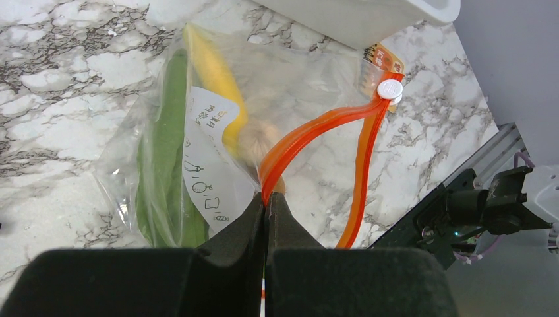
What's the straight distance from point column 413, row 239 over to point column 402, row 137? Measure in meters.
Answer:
roughly 0.174 m
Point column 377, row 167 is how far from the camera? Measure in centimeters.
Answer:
roughly 46.2 cm
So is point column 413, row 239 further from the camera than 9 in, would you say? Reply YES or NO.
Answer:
YES
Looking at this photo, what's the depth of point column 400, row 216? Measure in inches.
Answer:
roughly 18.5 in
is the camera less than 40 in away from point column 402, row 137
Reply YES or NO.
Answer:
YES
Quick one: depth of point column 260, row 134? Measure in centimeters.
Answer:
roughly 37.2 cm
